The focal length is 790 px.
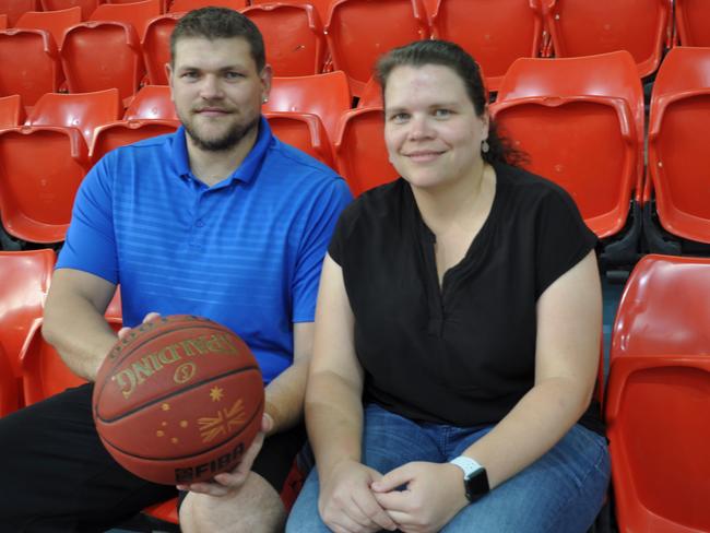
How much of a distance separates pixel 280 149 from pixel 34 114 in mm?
2445

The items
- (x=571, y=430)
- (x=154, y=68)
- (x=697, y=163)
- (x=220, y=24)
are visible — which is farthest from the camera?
(x=154, y=68)

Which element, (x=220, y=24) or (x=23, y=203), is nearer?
(x=220, y=24)

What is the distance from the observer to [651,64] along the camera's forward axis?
366cm

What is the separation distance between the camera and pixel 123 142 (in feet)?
9.48

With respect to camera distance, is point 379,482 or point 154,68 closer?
point 379,482

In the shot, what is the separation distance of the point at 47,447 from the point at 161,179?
629 millimetres

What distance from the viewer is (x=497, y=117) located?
8.38 ft

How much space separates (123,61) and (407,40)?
67.8 inches

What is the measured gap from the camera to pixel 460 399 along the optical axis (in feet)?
4.72

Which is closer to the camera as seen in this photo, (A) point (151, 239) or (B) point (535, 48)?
(A) point (151, 239)

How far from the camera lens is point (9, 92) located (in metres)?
4.76

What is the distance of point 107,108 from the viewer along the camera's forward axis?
368 centimetres

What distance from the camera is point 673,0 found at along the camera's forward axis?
3.81 meters

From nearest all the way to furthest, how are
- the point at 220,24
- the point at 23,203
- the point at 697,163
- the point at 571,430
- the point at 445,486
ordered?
the point at 445,486 < the point at 571,430 < the point at 220,24 < the point at 697,163 < the point at 23,203

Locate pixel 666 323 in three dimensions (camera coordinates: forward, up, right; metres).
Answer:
(1.60, -0.12, 0.63)

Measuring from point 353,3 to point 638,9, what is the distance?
1337 mm

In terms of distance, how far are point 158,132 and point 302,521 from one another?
1.88 metres

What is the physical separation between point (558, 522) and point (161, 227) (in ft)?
3.41

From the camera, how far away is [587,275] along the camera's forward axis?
1.36 metres

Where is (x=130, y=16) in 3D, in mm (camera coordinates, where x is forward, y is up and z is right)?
(5242, 1658, -1491)

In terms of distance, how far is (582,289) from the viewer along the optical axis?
1353 millimetres

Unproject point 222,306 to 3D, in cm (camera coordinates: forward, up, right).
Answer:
(169, -9, -28)
